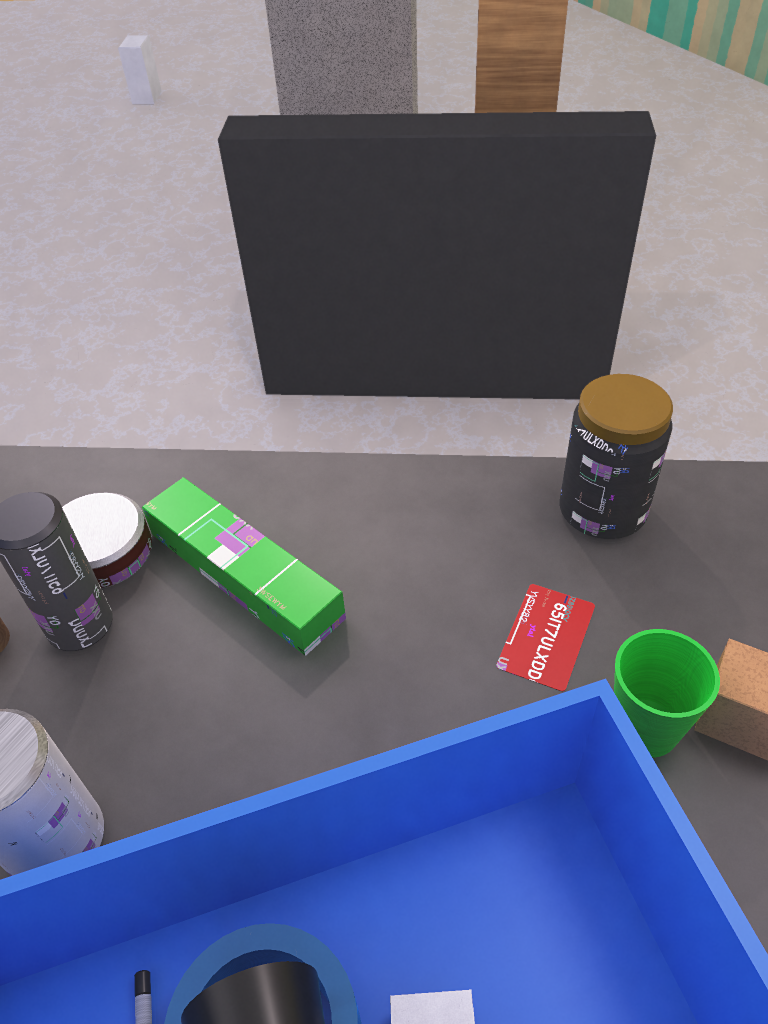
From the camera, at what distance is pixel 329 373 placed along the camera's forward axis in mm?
2171

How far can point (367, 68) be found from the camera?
2.409 metres

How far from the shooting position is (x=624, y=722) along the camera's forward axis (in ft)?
1.593

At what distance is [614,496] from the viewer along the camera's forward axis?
0.683 meters

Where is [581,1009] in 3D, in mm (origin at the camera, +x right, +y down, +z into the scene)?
(114, 286, 494)

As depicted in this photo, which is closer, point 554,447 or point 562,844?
point 562,844

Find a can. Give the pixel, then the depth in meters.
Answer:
(40, 799), 0.489 meters

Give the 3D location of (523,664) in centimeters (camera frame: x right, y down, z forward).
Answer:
(10.6, 11.5, 65.0)

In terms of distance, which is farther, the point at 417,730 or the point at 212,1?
the point at 212,1

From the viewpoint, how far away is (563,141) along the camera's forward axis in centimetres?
168.9

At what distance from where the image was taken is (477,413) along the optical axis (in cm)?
216.1

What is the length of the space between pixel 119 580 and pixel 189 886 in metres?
0.287

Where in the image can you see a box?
(246, 565)

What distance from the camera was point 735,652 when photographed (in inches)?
23.15

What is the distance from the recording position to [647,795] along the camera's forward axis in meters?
0.469

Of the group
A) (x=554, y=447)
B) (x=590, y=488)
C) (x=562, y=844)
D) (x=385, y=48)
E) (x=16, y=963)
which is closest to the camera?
(x=16, y=963)

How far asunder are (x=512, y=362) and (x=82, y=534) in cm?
155.0

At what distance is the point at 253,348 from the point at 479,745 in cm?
201.7

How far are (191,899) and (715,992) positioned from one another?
0.298 meters
